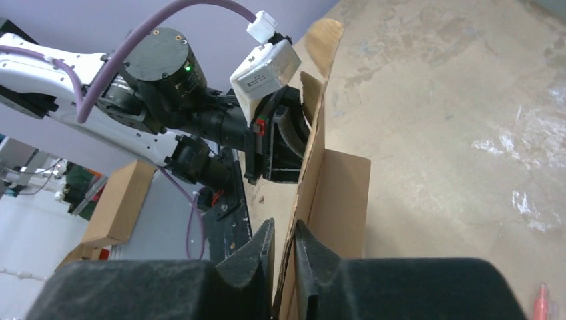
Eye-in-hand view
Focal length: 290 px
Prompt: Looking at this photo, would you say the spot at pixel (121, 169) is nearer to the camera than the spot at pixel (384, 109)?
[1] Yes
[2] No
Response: [2] No

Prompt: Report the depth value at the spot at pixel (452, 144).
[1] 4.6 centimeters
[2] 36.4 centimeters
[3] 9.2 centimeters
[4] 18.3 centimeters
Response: [2] 36.4 centimeters

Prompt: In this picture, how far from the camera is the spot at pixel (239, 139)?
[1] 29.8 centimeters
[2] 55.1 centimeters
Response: [1] 29.8 centimeters

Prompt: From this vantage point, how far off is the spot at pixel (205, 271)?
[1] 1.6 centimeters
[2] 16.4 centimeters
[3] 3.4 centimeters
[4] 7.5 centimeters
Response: [3] 3.4 centimeters

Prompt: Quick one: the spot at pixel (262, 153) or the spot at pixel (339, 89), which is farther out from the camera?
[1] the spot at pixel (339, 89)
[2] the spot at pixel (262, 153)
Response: [1] the spot at pixel (339, 89)

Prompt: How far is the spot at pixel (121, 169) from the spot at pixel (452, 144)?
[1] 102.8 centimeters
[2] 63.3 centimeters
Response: [1] 102.8 centimeters

